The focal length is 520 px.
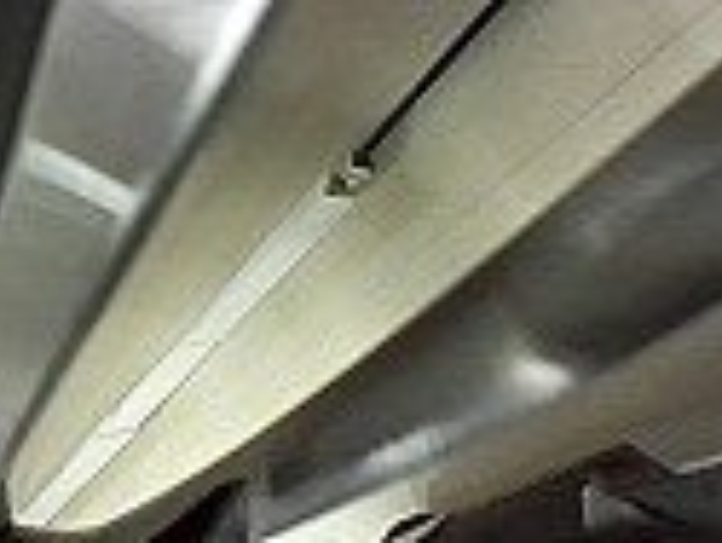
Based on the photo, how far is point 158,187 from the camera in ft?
0.401

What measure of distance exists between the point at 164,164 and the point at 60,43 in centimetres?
3.5

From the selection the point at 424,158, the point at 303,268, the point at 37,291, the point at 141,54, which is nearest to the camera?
the point at 141,54

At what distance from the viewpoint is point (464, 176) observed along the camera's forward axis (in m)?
0.790

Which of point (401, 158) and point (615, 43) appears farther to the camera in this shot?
point (401, 158)

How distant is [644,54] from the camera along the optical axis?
64.5 cm

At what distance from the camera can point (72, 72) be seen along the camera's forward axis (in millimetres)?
117

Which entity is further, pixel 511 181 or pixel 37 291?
pixel 511 181

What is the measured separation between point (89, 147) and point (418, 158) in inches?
29.72

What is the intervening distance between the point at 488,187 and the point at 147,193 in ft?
2.284

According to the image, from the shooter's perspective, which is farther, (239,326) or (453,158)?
(239,326)

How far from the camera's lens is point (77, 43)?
0.375 feet

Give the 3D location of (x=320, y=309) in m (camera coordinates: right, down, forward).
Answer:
(-0.079, 0.073, 1.005)

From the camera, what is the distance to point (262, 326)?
1139 mm

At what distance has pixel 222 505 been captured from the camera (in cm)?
15.3

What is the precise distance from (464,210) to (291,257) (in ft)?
1.190

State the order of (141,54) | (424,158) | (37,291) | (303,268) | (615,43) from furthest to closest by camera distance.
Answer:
(303,268) → (424,158) → (615,43) → (37,291) → (141,54)

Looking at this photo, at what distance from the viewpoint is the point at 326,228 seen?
3.198 feet

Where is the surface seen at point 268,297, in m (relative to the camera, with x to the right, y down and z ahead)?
(-0.200, 0.056, 1.119)

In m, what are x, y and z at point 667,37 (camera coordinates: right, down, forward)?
(0.361, -0.277, 0.631)

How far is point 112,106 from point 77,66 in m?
0.013

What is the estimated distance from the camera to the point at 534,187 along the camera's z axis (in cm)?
72.7

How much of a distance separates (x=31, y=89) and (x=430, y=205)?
0.737 meters
